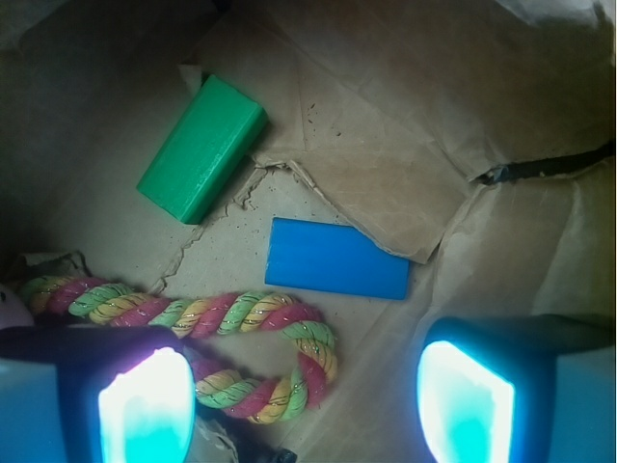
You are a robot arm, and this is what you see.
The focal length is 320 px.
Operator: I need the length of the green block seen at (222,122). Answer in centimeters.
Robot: About 5.9 cm.
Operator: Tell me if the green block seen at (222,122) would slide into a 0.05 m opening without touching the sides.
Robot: Yes.
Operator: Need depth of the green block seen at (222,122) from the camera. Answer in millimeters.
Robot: About 136 mm.
